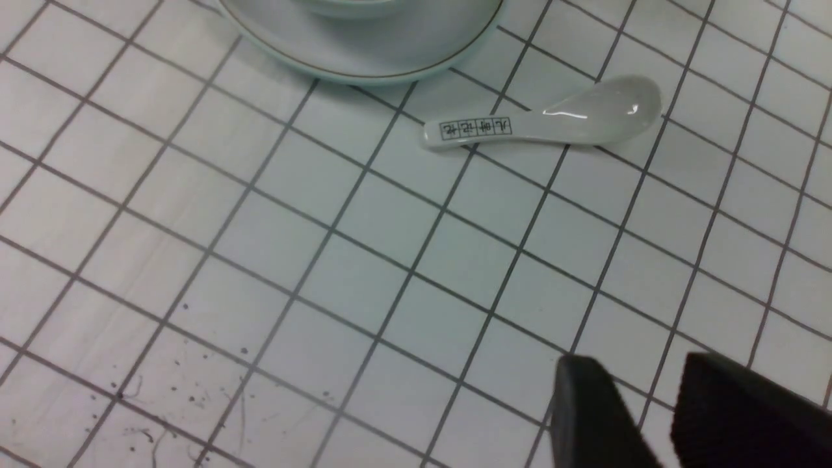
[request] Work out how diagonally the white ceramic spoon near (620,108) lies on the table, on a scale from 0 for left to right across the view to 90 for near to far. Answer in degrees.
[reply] 4
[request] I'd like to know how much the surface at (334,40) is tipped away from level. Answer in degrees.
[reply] 8
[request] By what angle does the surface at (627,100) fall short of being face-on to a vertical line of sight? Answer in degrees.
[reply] 30
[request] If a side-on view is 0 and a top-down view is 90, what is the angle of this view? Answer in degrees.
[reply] 73
